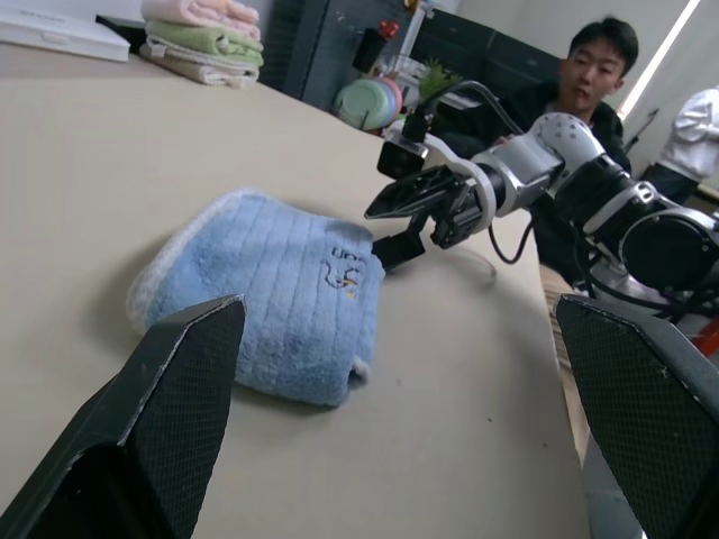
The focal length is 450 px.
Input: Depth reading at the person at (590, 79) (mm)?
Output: 1072 millimeters
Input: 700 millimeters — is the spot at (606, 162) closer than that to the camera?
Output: Yes
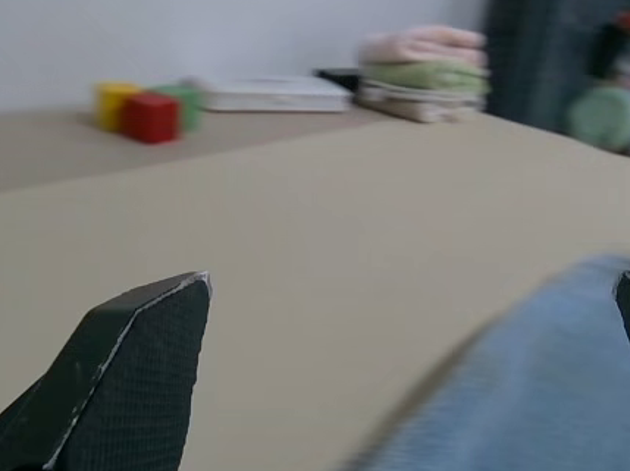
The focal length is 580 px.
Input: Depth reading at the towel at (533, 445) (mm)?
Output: 221 millimeters
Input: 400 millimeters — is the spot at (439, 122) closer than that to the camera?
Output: No
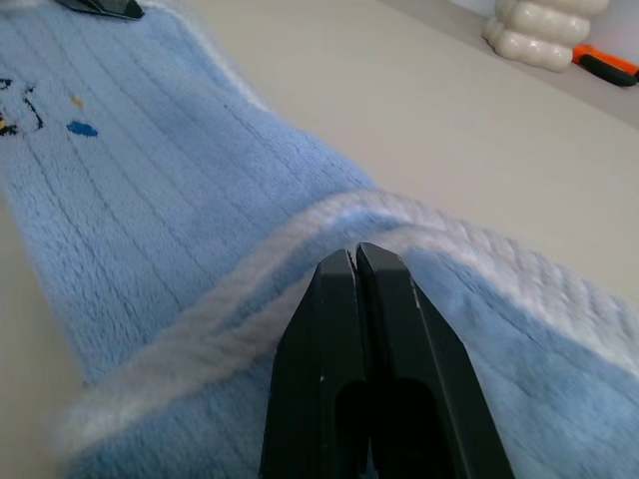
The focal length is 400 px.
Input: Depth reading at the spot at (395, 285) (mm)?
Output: 73 millimeters
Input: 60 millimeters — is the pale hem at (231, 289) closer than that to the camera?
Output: No
